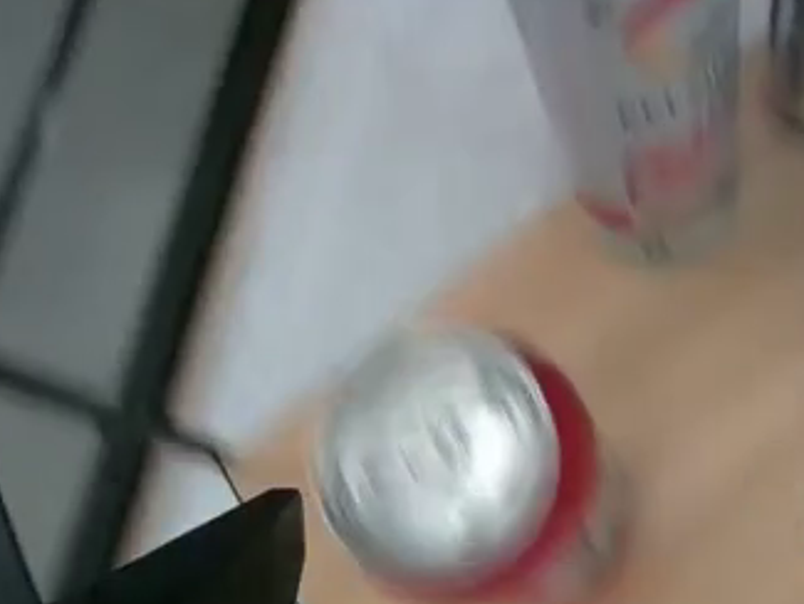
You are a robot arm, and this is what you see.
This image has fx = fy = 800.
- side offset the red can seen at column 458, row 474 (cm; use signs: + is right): -1.6
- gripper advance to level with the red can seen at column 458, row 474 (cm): 4.9
